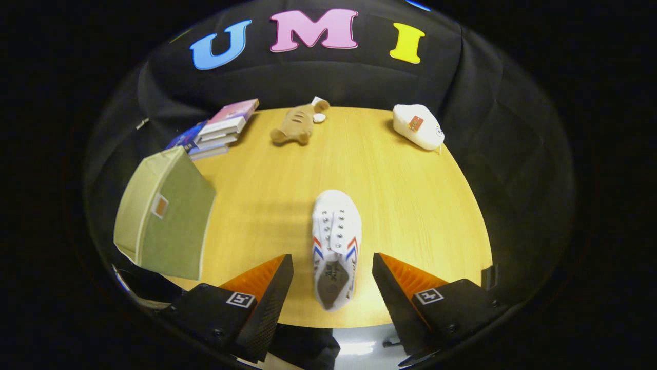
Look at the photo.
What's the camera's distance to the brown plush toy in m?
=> roughly 0.431 metres
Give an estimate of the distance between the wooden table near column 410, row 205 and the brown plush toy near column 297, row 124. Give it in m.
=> roughly 0.375 metres
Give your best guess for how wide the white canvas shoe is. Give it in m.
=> roughly 0.067 metres
